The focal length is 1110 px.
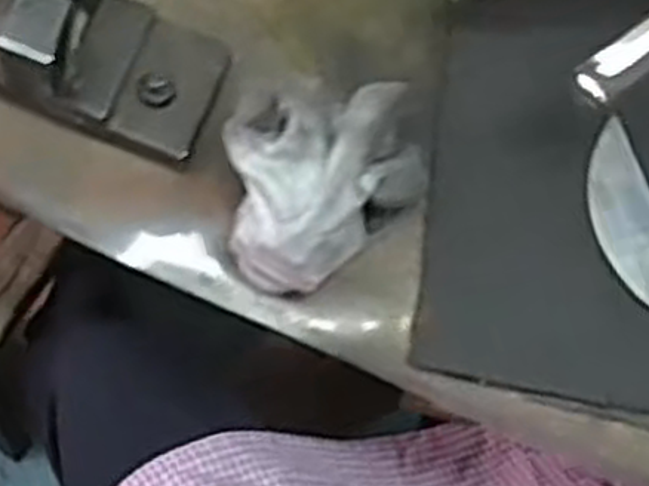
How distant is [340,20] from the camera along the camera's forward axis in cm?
55.3

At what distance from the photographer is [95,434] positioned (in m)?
0.66

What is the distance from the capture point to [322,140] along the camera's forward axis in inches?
18.54

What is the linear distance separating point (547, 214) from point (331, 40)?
12.9cm

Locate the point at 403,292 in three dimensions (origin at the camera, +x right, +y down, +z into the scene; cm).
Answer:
(3.5, 2.2, 52.4)

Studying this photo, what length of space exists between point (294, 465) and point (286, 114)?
0.24m

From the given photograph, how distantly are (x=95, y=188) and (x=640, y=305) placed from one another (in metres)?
0.25

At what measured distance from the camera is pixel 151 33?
1.667 ft

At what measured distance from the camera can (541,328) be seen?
52.1cm

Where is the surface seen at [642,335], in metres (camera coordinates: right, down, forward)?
(0.137, 0.039, 0.522)

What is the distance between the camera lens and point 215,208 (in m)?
0.52

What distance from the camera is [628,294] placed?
0.52m

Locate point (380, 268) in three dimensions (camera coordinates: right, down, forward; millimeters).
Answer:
(25, 11, 529)

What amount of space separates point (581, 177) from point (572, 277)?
0.05 metres

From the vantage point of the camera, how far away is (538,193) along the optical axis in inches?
20.77

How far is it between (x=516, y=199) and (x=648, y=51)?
0.09m

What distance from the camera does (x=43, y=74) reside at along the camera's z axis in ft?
1.58
